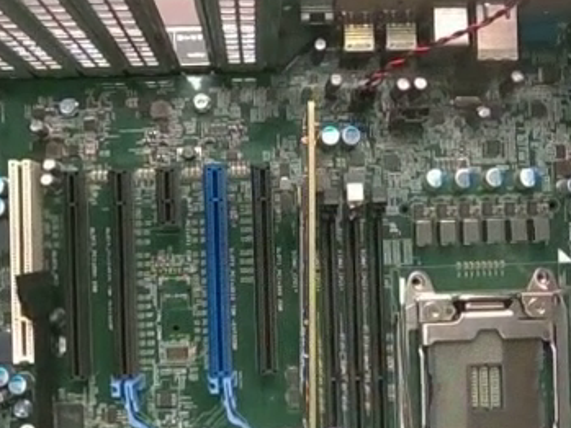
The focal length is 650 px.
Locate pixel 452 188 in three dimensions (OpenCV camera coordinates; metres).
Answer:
(0.074, -0.011, 0.287)

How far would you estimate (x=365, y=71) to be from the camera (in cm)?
28.8

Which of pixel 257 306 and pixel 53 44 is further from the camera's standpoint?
pixel 257 306

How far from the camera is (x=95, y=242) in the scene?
0.919 ft

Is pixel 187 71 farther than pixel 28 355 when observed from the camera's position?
Yes

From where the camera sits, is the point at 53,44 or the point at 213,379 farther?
the point at 213,379

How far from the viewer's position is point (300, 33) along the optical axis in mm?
278

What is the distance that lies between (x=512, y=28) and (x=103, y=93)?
6.87 inches

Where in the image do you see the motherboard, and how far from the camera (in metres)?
[161, 309], 0.280 metres

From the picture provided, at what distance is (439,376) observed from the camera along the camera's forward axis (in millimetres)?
280

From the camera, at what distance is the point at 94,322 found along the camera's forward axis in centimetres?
27.8

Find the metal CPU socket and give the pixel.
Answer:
[481, 383]

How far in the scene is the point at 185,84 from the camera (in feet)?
0.94

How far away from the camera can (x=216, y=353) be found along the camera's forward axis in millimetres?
271

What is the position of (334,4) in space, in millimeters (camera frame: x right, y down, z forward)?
(20, -84, 262)

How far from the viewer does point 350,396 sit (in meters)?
0.28

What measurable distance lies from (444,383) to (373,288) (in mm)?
52

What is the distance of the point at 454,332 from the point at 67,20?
19.7 cm

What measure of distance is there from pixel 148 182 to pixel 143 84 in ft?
0.14

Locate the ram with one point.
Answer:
[310,294]
